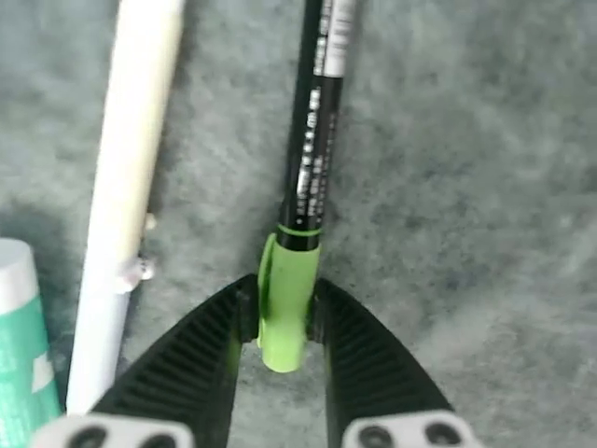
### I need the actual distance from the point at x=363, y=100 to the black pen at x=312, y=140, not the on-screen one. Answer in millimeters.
That's roughly 15 mm.

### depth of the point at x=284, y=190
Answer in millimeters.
Depth: 115 mm.

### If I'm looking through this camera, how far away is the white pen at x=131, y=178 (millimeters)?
That's 101 mm.

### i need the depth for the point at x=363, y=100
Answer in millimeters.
Approximately 101 mm.

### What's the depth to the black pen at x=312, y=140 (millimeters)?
The camera is 103 mm from the black pen at x=312, y=140.

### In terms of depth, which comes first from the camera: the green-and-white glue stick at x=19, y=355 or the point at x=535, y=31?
I'd say the point at x=535, y=31.

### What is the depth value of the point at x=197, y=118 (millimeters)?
The depth is 103 mm.

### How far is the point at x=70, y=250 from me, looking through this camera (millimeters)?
119 mm, roughly.

